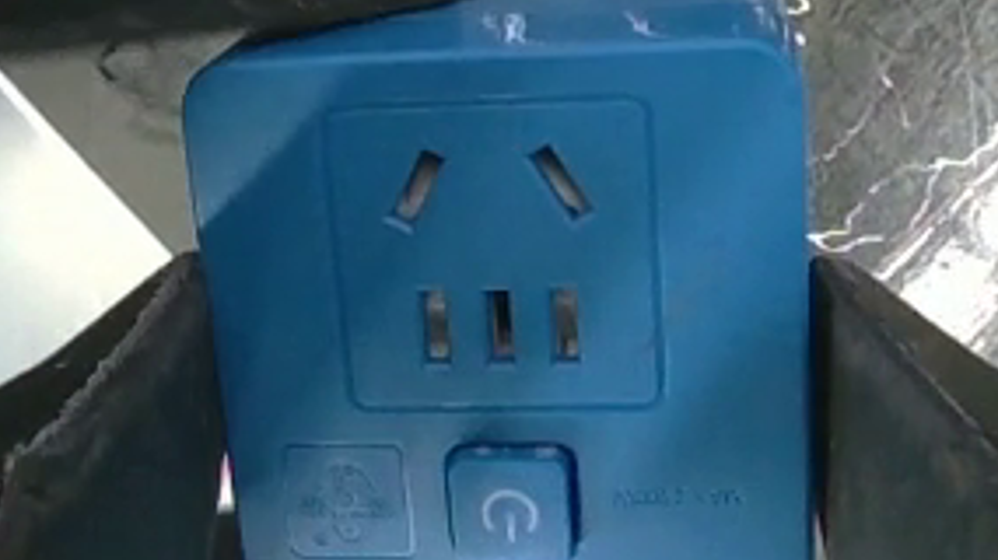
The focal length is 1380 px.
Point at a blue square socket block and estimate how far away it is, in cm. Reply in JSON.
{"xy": [502, 218], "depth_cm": 12.6}
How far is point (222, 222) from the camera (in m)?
0.130
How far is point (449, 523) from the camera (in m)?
0.133
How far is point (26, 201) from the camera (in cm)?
54.6
